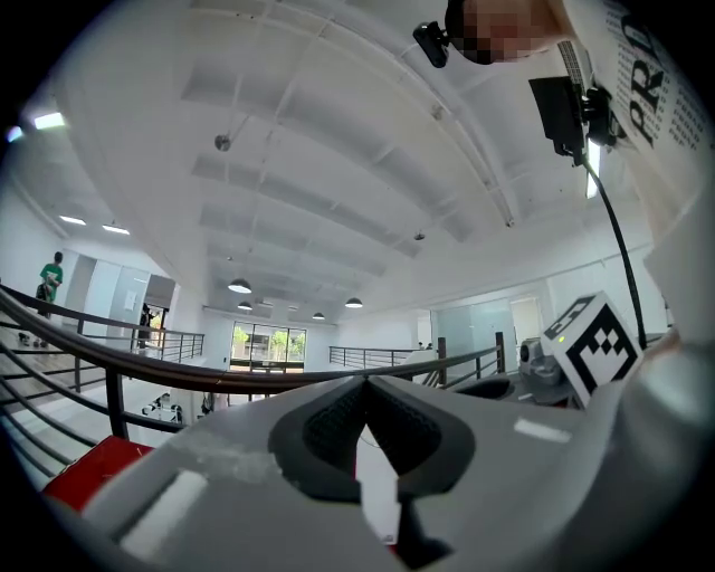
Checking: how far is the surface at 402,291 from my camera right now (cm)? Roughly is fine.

It's 473 centimeters away.

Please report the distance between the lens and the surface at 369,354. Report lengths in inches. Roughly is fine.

214 inches or so.

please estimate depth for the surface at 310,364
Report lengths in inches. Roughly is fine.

Roughly 234 inches from the viewpoint.

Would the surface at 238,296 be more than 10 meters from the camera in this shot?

No.

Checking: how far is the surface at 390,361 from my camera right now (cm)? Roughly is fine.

I'd estimate 483 centimeters.

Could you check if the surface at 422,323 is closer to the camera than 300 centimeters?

No.

